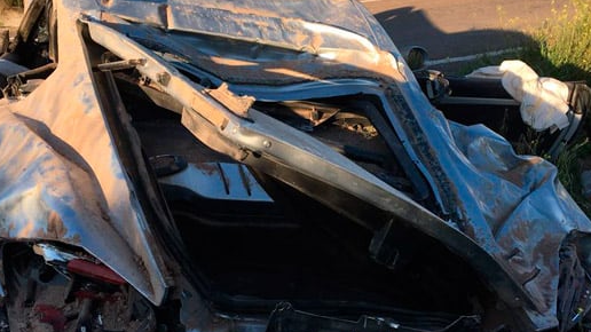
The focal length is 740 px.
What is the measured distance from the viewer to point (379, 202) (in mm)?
2133

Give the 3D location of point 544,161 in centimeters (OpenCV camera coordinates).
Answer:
(110, -2, 329)

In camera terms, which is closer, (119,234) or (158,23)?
(119,234)

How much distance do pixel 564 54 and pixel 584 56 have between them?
17cm

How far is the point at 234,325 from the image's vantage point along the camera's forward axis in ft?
7.22

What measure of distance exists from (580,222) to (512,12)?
788cm

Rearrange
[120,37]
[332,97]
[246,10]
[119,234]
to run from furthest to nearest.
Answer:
[246,10], [332,97], [120,37], [119,234]

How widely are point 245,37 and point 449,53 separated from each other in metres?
5.27

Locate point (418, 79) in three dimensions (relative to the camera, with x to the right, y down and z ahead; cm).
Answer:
(67, -47, 407)

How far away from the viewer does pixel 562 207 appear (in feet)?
9.97

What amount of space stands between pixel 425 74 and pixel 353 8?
23.1 inches

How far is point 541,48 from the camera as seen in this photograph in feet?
21.8

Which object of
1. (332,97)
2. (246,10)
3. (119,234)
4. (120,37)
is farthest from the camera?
(246,10)

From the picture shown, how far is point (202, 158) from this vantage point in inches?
109

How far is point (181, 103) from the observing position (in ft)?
7.45

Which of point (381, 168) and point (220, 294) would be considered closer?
point (220, 294)

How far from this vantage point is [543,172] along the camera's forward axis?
3195 millimetres

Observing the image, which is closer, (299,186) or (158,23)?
(299,186)

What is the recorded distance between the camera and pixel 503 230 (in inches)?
110

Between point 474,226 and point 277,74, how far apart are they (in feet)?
3.29

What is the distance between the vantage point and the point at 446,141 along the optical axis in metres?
2.99

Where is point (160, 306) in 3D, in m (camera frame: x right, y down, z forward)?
(-0.39, 0.41, 2.14)

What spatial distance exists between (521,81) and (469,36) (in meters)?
4.11
